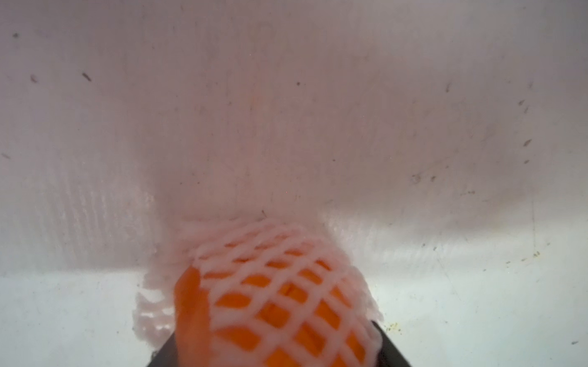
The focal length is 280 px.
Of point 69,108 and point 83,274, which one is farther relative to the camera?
point 83,274

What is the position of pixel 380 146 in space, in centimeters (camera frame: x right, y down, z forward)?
(3.2, -1.3, 10.8)

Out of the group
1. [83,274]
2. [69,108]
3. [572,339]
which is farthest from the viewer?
[572,339]

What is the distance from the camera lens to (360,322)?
83 mm

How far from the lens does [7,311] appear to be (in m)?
0.094

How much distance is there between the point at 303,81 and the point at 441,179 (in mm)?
74

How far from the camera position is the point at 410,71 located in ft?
0.325

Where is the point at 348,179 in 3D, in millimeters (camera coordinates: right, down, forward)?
(21, -2, 110)

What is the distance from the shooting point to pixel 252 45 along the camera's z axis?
0.268 feet

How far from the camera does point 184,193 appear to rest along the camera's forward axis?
95 mm

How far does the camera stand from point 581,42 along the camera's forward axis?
0.373 ft

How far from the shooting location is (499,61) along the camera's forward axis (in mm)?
107

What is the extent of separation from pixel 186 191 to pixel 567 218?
0.193 m

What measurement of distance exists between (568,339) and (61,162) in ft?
1.070

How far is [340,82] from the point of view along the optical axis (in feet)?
0.307

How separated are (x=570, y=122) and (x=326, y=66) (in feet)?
0.385

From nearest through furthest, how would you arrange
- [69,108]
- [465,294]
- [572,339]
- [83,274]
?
[69,108] → [83,274] → [465,294] → [572,339]

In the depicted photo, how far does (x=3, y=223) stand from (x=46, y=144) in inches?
1.18

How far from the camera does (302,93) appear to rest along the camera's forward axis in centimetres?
9.2

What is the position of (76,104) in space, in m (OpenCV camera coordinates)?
(-0.062, -0.021, 0.075)

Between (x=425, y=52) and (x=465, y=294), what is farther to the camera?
(x=465, y=294)

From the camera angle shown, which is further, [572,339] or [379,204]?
[572,339]

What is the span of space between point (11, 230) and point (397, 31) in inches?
5.43
